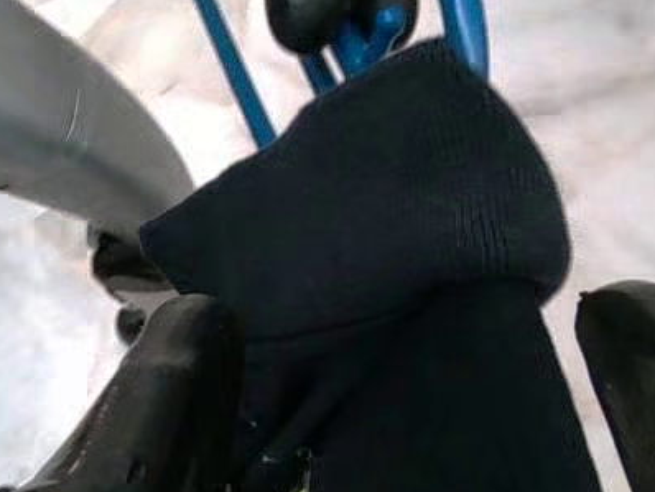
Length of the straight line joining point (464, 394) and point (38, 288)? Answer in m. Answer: roughly 0.910 m
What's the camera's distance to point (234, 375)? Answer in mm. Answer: roughly 92 mm
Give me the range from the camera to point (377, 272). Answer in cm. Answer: roughly 11.5 cm
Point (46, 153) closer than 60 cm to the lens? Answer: yes
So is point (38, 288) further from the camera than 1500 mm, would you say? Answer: no
